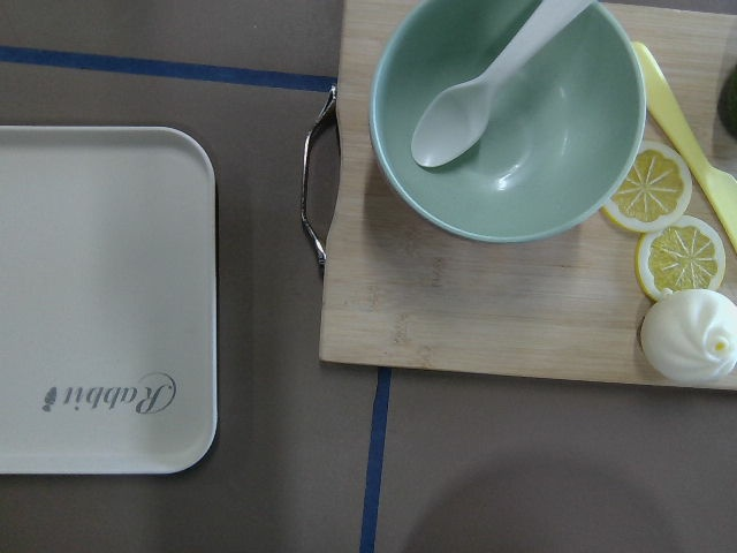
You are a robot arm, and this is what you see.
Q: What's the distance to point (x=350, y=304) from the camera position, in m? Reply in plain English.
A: The depth of point (x=350, y=304) is 0.340 m.
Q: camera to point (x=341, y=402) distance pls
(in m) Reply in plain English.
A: Relative to the camera, point (x=341, y=402) sits at a depth of 0.350 m.
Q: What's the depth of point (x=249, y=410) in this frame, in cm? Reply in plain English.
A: In this image, the depth of point (x=249, y=410) is roughly 35.0 cm.
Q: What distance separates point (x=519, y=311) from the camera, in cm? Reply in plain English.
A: The distance from the camera to point (x=519, y=311) is 34.2 cm.
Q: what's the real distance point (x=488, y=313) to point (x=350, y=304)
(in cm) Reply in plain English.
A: The Euclidean distance from point (x=488, y=313) to point (x=350, y=304) measures 8.9 cm.
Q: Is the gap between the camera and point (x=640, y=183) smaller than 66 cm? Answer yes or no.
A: Yes
